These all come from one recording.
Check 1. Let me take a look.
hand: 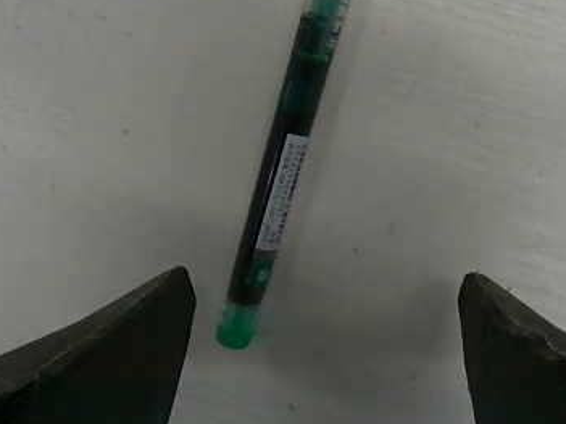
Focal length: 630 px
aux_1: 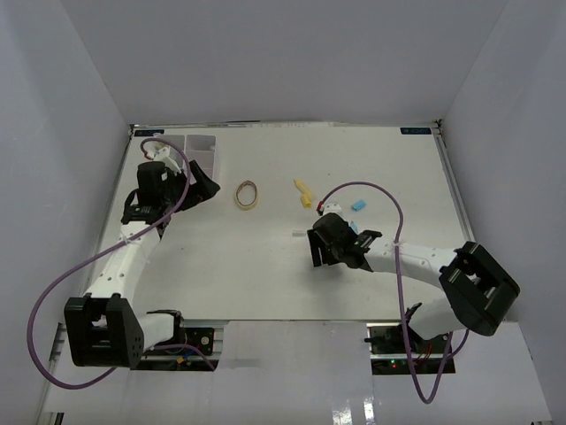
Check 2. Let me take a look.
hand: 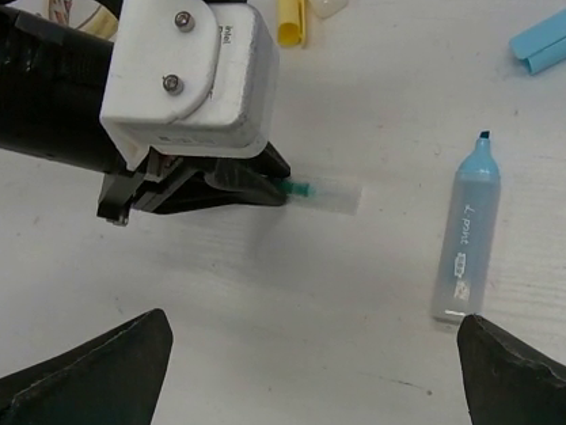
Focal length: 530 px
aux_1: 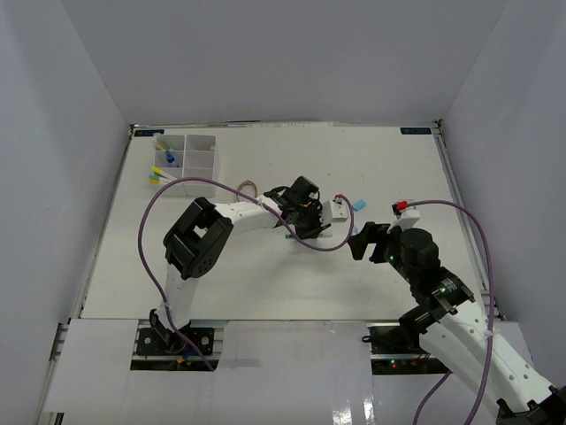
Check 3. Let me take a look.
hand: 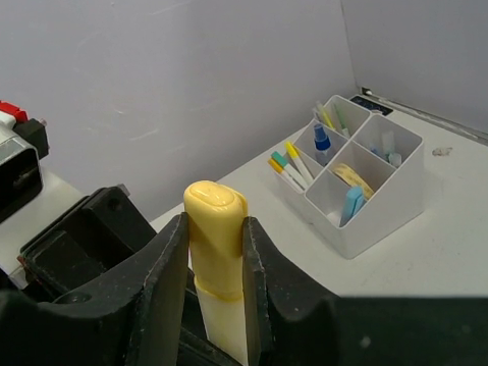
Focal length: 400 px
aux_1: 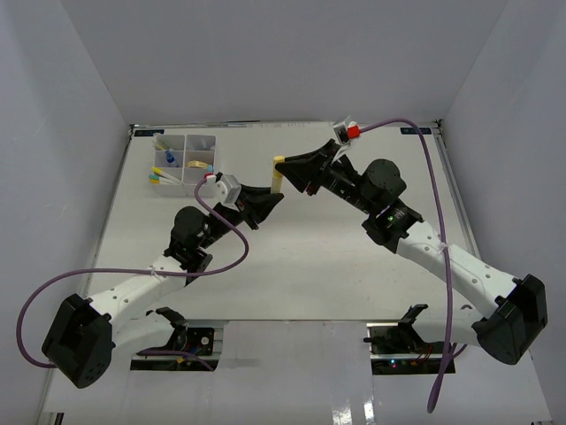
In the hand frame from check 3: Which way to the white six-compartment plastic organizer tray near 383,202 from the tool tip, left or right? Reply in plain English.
To grasp the white six-compartment plastic organizer tray near 383,202, the jaws have to slide right.
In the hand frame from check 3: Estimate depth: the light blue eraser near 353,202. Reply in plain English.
Relative to the camera, the light blue eraser near 353,202 sits at a depth of 50 cm.
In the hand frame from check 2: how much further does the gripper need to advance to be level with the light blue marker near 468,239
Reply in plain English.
The remaining forward travel before the fingers are even with the light blue marker near 468,239 is 10 cm.
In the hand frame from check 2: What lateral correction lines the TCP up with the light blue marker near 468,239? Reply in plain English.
The lateral shift required before the jaws line up with the light blue marker near 468,239 is 7 cm to the right.
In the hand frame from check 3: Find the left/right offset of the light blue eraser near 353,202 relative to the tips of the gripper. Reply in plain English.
The side offset from the fingertips to the light blue eraser near 353,202 works out to 15 cm to the right.
